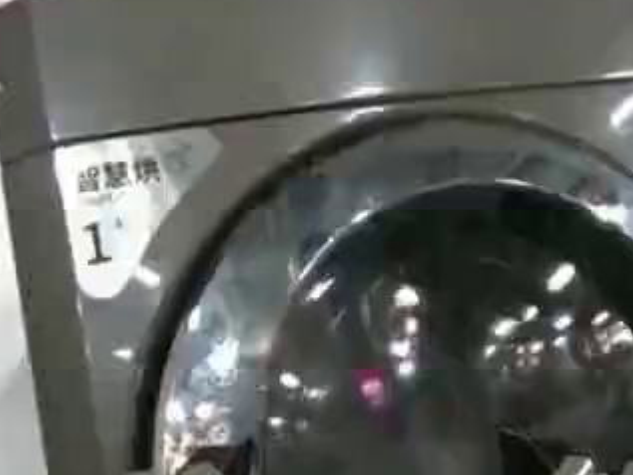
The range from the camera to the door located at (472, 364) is 22.8 inches.
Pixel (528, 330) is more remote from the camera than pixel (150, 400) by 4.1 inches.
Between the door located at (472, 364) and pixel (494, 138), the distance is 8.1 inches.
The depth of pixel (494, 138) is 23.8 inches.
